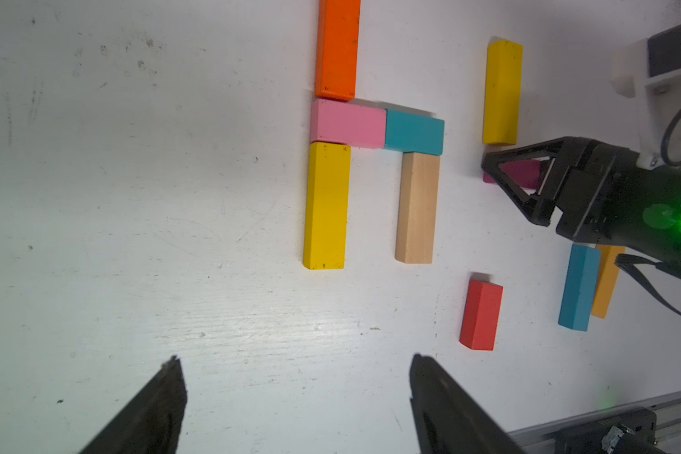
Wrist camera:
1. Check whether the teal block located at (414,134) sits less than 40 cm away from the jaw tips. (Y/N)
Y
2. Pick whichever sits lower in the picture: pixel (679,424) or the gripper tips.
pixel (679,424)
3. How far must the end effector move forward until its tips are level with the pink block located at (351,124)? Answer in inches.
7
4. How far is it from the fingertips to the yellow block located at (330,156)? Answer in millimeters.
155
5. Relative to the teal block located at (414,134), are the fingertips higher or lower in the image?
lower
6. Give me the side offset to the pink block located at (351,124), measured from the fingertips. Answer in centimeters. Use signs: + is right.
4
